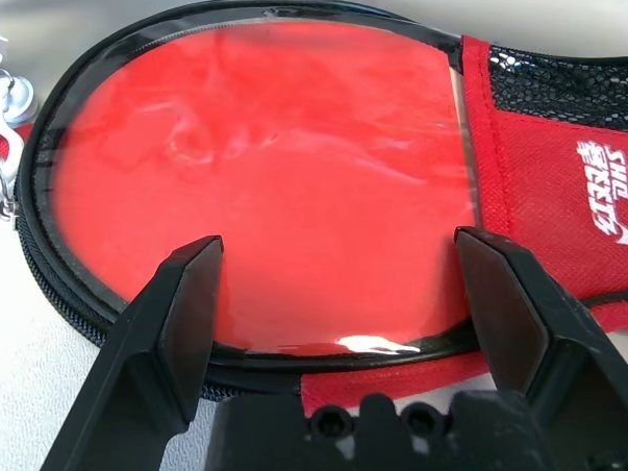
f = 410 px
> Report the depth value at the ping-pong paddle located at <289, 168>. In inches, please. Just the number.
5.7
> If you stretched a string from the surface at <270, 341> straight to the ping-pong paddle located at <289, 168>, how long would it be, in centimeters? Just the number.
6.1
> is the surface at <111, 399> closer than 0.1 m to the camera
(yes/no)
yes
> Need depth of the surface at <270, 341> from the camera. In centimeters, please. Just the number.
11.6
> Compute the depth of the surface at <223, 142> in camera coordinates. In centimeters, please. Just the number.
15.1
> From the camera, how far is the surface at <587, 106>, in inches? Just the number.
6.2
